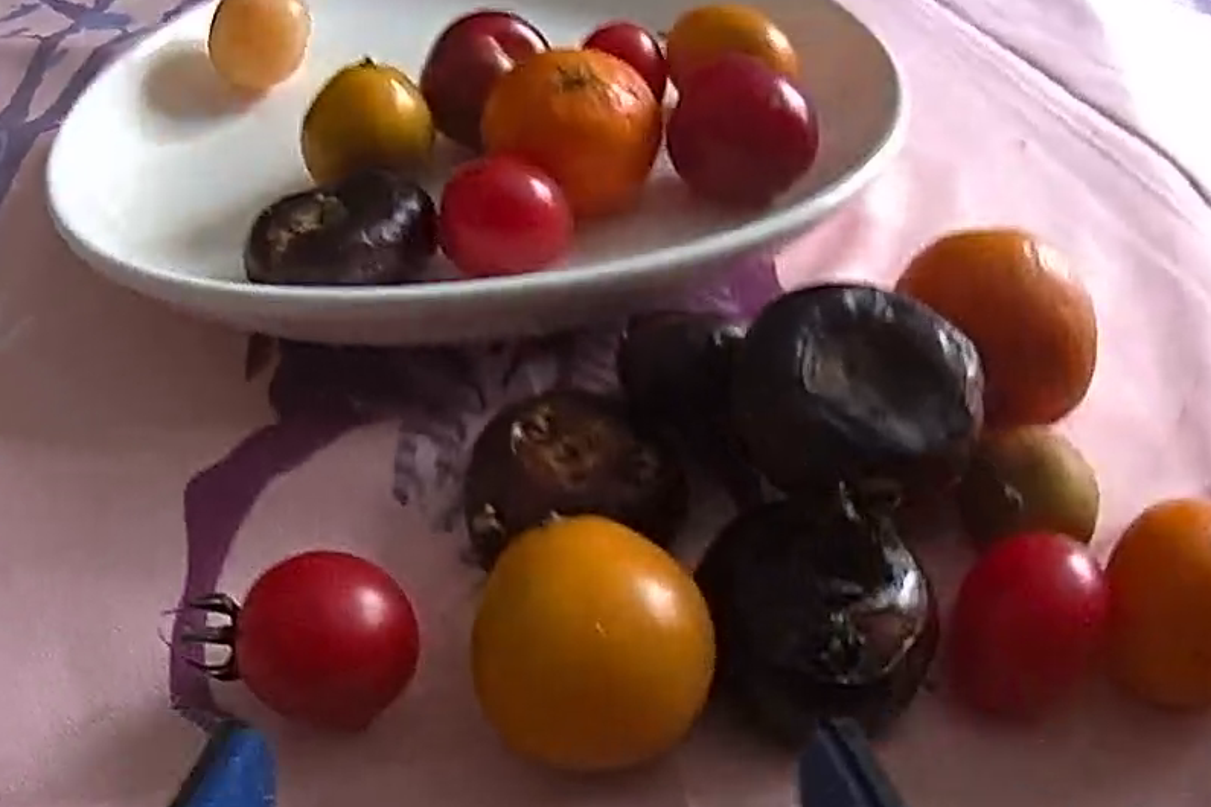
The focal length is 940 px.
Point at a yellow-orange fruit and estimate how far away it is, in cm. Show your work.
Position in the image: (593, 643)
Edges: (593, 516), (593, 772)
Apparent size = 772 − 516 = 256 px
Actual size ≈ 3.8 cm
Distance = focal length × actual size / apparent size = 940 × 3.8 / 256 = 14.0 cm
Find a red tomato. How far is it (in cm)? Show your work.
Position in the image: (328, 635)
Edges: (249, 587), (404, 690)
Apparent size = √((404 − 249)² + (690 − 587)²) = 186 px
Actual size ≈ 3.0 cm
Distance = focal length × actual size / apparent size = 940 × 3.0 / 186 = 15.2 cm
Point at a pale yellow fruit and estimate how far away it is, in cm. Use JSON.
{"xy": [256, 34], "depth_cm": 27.7}
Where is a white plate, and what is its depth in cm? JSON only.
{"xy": [148, 212], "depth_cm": 24.4}
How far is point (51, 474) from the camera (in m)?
0.20
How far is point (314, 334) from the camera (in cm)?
19.1
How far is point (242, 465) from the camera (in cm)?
19.1
